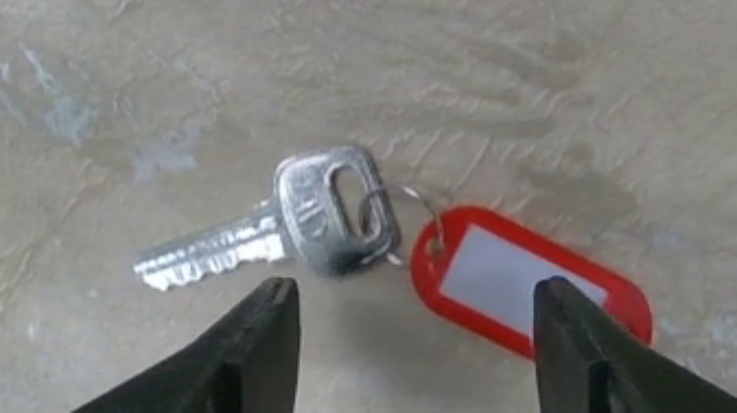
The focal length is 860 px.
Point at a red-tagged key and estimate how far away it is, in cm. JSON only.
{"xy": [477, 263], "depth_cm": 16.1}
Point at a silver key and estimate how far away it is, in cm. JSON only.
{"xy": [307, 219], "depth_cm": 16.8}
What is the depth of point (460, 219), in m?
0.161
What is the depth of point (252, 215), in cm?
16.8
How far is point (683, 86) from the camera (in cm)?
15.8
